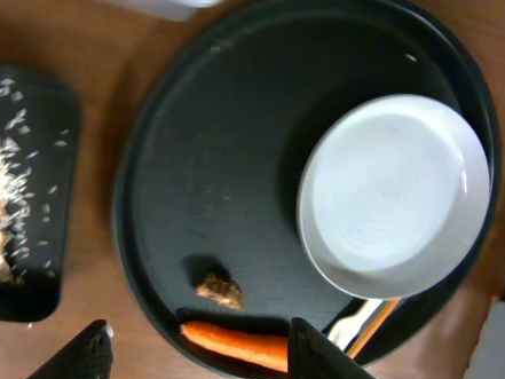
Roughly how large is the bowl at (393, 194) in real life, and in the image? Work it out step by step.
Real size ≈ 19.4 cm
Edges: (393, 95), (393, 298)
Size in pixels = 298 − 95 = 203 px
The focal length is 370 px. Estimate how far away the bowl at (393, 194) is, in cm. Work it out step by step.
Distance from the camera = focal length × real size ÷ size in pixels = 370 × 19.4 ÷ 203 = 35.4 cm
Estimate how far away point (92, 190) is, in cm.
30.8
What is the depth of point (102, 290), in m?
0.330
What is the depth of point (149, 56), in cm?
29.1
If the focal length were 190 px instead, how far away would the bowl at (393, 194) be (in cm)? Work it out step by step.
Distance from the camera = focal length × real size ÷ size in pixels = 190 × 19.4 ÷ 203 = 18.2 cm
